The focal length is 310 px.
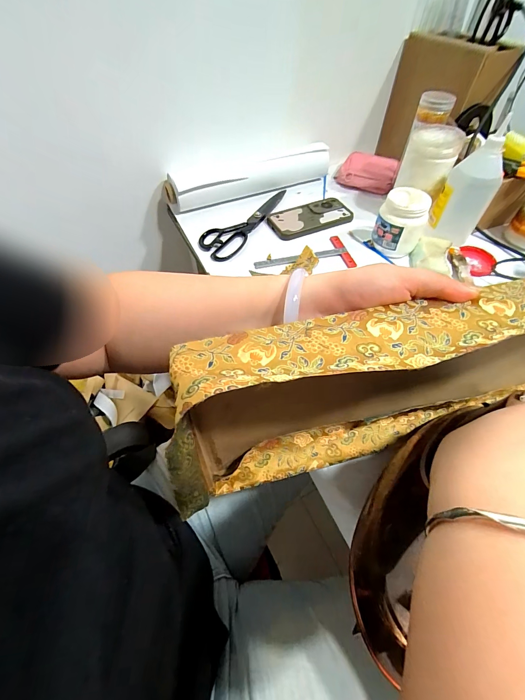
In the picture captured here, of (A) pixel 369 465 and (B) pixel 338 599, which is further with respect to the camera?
(B) pixel 338 599

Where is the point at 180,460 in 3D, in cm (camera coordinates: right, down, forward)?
(-6.0, 8.0, 22.8)

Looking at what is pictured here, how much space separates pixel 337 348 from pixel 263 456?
16.3 centimetres

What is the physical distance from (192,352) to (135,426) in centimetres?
40.3

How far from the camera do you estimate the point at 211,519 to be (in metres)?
0.434

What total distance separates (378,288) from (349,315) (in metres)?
0.034

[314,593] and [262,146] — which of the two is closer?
[314,593]

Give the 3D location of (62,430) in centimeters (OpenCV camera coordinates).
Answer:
(-13.5, 5.4, 21.2)

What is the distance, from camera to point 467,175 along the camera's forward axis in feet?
1.553

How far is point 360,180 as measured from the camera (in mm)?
670

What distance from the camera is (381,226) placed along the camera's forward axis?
0.503 meters

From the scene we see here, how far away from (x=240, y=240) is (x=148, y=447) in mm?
403

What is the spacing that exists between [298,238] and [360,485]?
434 millimetres

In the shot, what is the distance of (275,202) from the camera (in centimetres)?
63.1

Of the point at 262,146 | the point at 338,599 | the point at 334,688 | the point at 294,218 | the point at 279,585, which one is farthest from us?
the point at 262,146

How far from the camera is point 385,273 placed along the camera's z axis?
245 mm

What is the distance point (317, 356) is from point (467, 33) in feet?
2.758

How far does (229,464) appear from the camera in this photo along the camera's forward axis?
325 mm

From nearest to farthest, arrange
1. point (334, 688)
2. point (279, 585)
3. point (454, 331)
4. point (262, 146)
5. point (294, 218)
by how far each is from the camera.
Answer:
point (454, 331) < point (334, 688) < point (279, 585) < point (294, 218) < point (262, 146)

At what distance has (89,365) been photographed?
12.61 inches

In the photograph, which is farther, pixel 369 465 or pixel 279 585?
pixel 279 585

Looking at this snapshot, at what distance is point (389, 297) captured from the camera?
0.248 m

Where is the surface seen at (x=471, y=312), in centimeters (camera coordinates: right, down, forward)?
(16.2, -2.9, 23.2)
